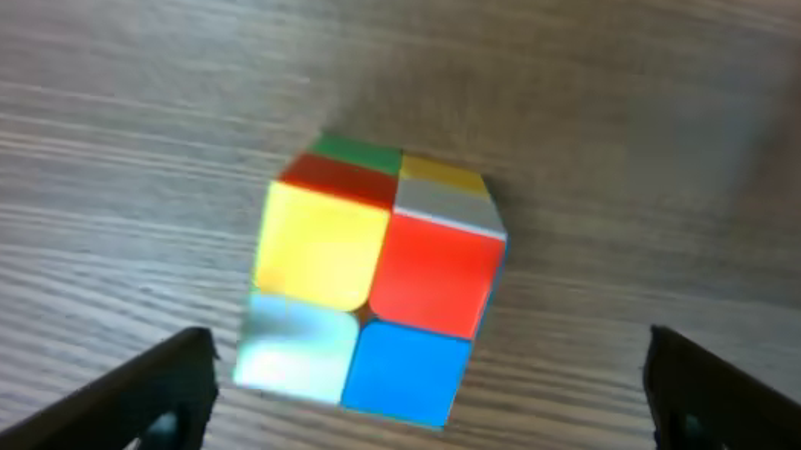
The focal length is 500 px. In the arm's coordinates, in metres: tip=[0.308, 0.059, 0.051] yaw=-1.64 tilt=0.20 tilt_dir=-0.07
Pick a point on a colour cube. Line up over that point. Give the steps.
Colour cube: pixel (379, 275)
Going straight down, the gripper lands at: (428, 328)
Offset right in the picture ~ -0.010 m
Offset up in the picture ~ 0.012 m
Picture right, in the arm's axes = (cos(yaw), sin(yaw)) = (cos(-1.64), sin(-1.64)) = (-0.069, -0.998)
Picture up, in the arm's axes = (-sin(yaw), cos(yaw)) = (0.998, -0.069)
Move = offset right * picture right + offset up * picture up = -0.010 * (-0.069, -0.998) + 0.012 * (0.998, -0.069) = (0.013, 0.009) m
Goal = tip + move = (0.308, 0.059) + (0.013, 0.009) = (0.321, 0.068) m
Length of the move = sqrt(0.013**2 + 0.009**2) = 0.016 m
Lined up already (within 0.02 m)? 0.016 < 0.02, so yes
